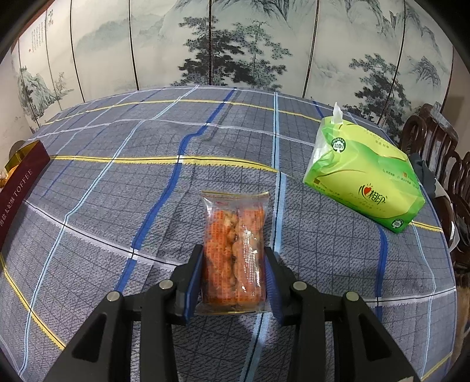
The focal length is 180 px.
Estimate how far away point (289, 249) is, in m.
0.13
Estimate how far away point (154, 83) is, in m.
0.82
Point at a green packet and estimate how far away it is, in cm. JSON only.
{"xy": [354, 166], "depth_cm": 13.3}
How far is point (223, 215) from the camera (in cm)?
12.7
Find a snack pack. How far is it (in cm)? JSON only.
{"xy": [234, 287], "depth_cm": 9.7}
